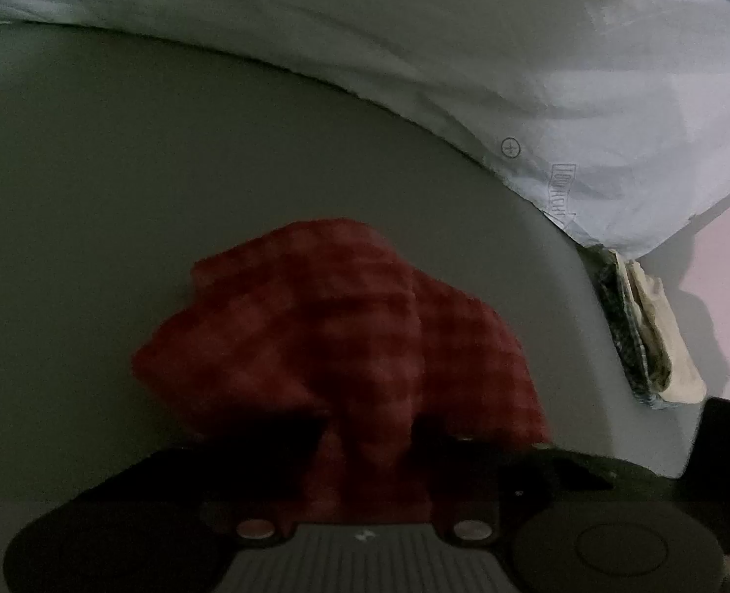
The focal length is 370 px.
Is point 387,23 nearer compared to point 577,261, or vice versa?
point 387,23

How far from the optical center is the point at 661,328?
1.415 feet

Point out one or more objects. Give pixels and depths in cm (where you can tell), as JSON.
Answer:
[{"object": "pale blue sheet", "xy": [561, 76], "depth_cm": 30.5}, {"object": "red checked cloth", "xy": [326, 333]}]

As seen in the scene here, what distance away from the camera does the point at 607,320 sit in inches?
19.42

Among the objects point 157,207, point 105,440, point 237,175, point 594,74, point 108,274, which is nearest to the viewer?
point 105,440

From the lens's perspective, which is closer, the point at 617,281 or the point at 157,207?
the point at 157,207

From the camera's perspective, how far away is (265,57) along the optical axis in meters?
0.295

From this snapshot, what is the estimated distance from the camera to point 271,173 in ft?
0.781

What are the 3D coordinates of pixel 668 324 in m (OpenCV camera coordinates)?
(0.492, 0.031, 0.445)

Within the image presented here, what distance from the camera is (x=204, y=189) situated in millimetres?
202

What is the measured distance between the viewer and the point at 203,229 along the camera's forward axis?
18.8cm

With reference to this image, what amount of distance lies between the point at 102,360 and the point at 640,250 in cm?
75.3

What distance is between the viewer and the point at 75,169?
0.157 metres

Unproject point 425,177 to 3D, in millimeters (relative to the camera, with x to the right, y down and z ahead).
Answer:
(61, -120, 355)

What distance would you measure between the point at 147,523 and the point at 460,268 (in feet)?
0.944

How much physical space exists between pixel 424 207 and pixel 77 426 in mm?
303

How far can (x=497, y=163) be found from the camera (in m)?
0.446

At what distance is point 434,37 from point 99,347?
35.3cm
